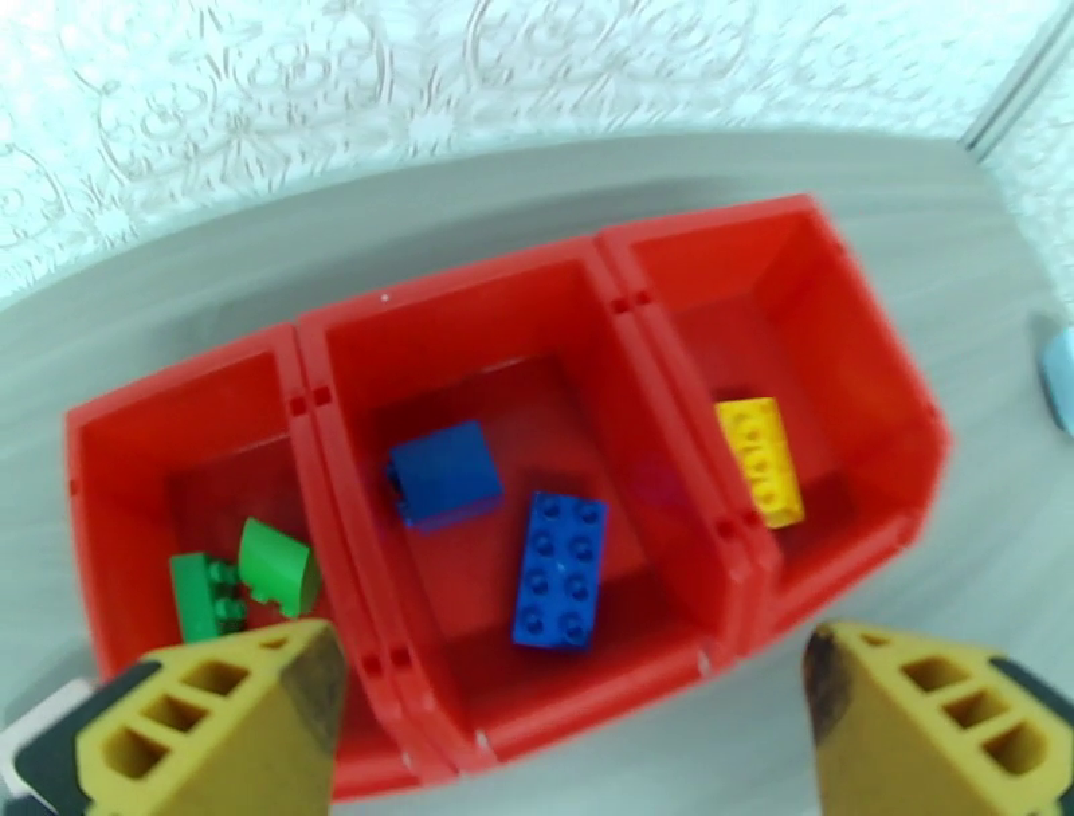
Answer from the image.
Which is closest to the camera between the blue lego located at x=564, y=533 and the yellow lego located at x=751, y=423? the blue lego
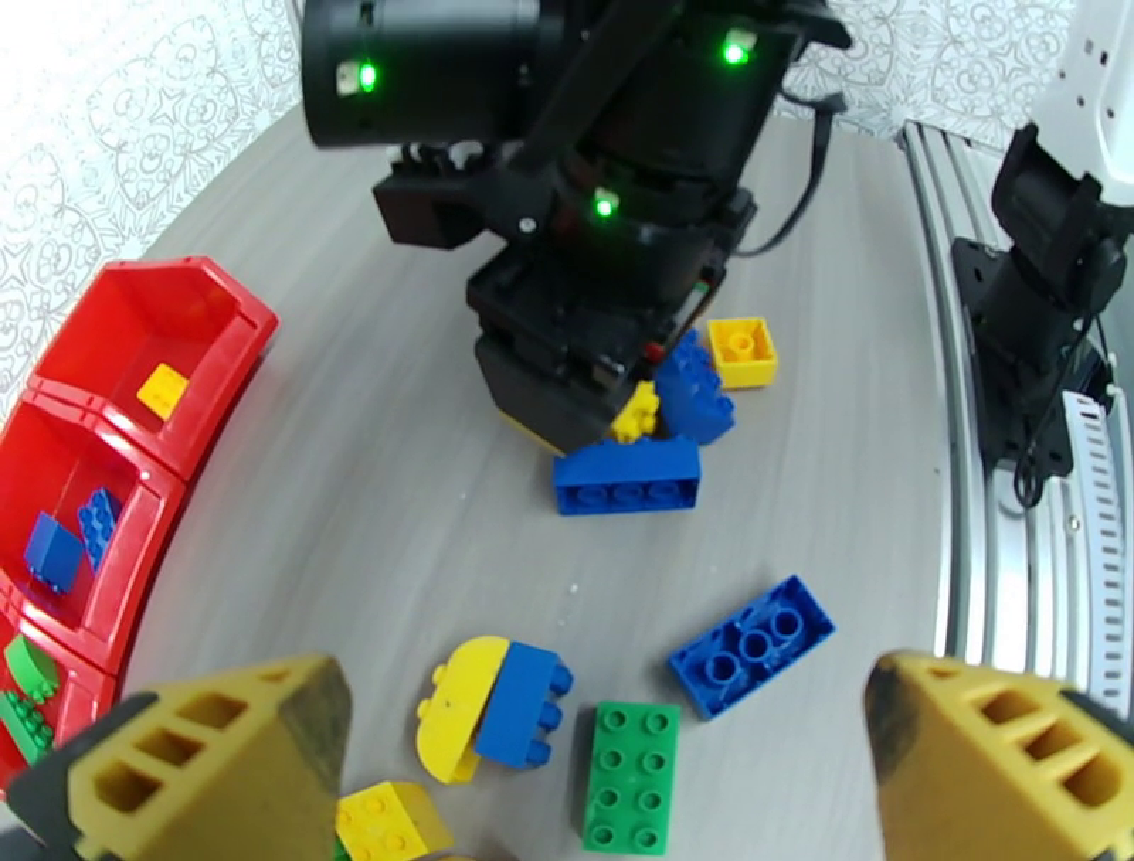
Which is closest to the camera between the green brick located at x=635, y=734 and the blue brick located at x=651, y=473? the green brick
